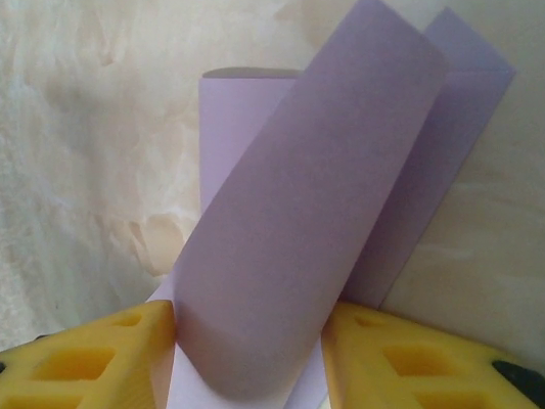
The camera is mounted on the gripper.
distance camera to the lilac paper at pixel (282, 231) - 3.0in
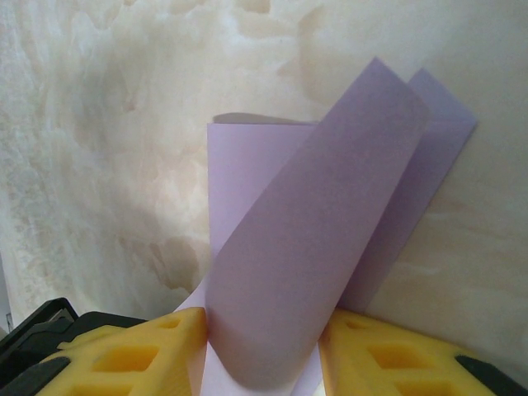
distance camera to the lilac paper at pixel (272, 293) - 3.2in
